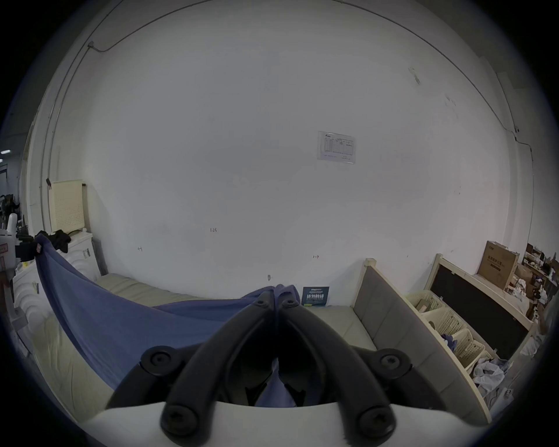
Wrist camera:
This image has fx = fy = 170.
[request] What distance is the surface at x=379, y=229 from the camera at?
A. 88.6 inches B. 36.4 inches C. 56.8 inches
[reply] B. 36.4 inches
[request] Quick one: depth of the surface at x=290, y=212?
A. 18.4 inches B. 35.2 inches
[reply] B. 35.2 inches
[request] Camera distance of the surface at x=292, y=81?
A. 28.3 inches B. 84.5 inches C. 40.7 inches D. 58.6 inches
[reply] A. 28.3 inches
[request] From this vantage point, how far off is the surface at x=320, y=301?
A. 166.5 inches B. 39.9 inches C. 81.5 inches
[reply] B. 39.9 inches
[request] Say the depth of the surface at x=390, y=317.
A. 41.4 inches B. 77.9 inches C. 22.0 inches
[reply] C. 22.0 inches
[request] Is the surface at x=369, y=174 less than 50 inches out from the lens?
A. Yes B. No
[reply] A. Yes
